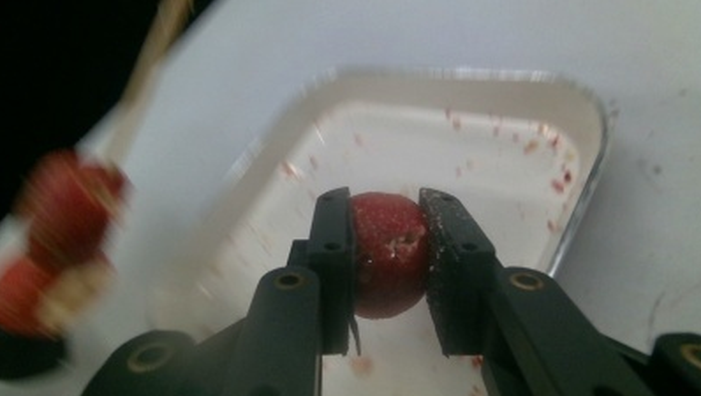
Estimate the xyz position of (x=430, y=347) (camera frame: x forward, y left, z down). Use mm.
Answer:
(113, -24, 44)

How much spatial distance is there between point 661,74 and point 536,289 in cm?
11.0

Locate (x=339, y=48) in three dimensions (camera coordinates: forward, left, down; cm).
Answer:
(25.2, 0.7, -9.9)

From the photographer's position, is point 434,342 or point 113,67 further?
point 113,67

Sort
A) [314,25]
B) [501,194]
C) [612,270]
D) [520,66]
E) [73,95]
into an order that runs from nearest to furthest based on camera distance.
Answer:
[612,270] → [501,194] → [520,66] → [314,25] → [73,95]

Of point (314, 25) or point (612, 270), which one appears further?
point (314, 25)

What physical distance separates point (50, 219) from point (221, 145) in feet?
0.56

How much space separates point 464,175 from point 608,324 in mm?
65

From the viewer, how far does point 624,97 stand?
0.13 metres

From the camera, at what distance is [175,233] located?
22.6 centimetres

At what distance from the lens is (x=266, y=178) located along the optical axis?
0.20 m

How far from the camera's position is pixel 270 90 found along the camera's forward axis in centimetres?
26.8

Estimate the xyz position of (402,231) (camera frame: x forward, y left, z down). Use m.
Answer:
(0.086, -0.012, 0.008)

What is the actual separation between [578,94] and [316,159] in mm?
116

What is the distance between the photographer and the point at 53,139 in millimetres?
745

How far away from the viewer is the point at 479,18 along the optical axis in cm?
19.4

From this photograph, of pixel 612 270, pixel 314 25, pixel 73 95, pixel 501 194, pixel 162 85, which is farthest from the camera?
pixel 73 95

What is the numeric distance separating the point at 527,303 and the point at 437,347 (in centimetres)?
5.5

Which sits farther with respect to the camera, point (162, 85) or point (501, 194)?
point (162, 85)

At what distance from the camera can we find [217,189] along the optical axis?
0.23 m

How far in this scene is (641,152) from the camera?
117 millimetres

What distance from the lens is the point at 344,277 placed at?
0.248 feet

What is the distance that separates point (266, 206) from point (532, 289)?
5.69 inches
